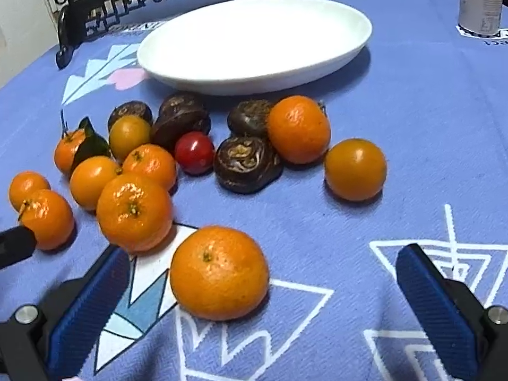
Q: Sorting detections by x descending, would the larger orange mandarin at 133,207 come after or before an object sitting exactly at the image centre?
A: After.
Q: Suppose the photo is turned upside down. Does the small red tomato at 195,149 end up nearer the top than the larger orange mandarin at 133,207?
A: No.
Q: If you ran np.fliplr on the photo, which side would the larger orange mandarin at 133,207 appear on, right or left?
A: Right.
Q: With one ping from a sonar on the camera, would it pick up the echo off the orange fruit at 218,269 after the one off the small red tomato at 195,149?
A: No.
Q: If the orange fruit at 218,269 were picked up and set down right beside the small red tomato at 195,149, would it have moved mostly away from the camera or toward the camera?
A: Away from the camera.
